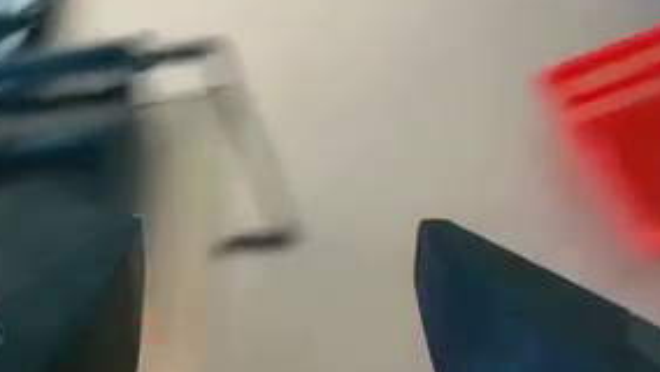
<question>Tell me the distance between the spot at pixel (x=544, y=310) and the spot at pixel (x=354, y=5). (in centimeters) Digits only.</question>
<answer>50</answer>
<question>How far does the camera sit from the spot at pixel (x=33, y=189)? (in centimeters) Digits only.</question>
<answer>35</answer>
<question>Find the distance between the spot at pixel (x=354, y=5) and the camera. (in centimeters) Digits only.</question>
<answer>56</answer>
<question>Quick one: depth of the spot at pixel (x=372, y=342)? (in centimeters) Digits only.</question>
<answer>44</answer>
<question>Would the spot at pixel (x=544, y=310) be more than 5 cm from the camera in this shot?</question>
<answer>yes</answer>
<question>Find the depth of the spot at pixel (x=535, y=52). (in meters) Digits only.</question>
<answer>0.51</answer>
